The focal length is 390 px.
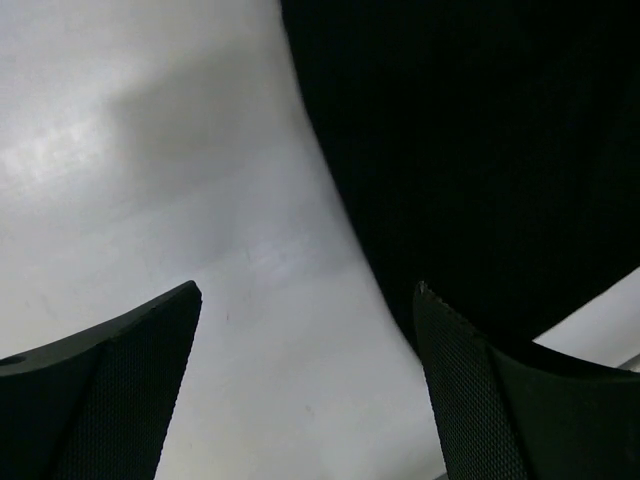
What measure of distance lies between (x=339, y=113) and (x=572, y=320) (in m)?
0.291

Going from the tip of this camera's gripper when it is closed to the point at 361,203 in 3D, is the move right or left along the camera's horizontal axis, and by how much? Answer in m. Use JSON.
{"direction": "right", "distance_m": 0.031}

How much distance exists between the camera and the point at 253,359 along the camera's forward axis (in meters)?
0.259

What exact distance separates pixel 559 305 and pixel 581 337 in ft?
0.212

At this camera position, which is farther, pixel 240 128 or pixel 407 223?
pixel 407 223

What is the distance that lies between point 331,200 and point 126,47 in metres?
0.127

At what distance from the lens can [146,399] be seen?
0.104 meters

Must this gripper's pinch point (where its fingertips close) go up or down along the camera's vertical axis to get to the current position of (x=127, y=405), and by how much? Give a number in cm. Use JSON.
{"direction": "down", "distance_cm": 2.3}

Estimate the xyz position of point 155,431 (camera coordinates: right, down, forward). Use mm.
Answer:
(-47, 53, 111)

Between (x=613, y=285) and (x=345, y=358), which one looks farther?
(x=613, y=285)

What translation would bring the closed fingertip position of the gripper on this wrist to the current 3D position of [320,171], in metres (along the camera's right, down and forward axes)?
(0.006, -0.058, 0.075)

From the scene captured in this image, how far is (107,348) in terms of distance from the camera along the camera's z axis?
0.283ft

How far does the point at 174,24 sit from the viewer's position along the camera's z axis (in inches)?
6.94

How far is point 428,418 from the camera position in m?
0.338

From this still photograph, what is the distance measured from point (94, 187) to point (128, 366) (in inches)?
5.10

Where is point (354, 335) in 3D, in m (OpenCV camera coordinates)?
(0.024, 0.065, 0.277)

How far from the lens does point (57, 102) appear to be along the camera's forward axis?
0.174 m

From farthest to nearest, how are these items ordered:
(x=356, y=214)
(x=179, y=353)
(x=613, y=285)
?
(x=613, y=285) → (x=356, y=214) → (x=179, y=353)

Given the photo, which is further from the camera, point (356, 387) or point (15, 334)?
point (356, 387)

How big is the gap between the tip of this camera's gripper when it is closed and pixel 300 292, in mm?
102

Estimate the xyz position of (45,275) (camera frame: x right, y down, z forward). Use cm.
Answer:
(-14.1, 1.6, 19.9)

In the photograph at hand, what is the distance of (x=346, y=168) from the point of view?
0.740 ft

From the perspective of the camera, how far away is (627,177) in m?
0.295

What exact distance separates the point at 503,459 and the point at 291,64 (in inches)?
7.37

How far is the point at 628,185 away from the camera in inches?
11.75

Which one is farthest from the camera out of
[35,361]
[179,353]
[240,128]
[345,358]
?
[345,358]
